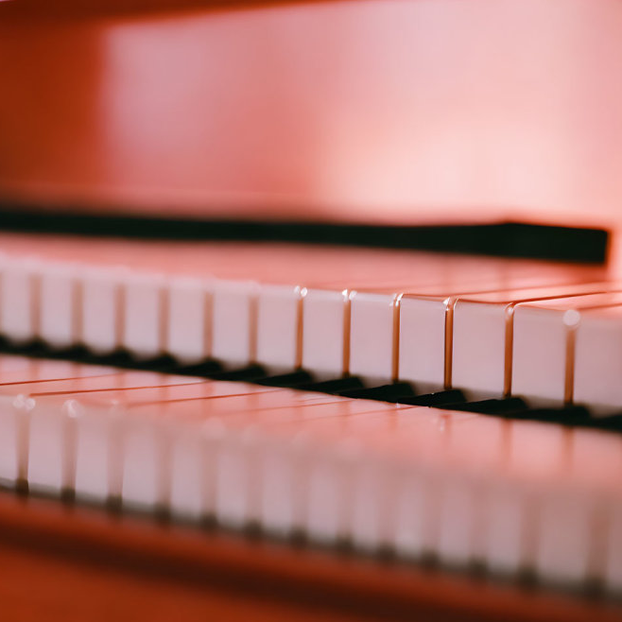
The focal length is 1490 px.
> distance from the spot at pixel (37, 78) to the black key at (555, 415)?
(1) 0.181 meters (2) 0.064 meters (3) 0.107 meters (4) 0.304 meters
(4)
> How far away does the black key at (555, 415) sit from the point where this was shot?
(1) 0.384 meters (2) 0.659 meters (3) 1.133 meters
(1)
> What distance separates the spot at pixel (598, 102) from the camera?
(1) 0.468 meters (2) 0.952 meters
(1)
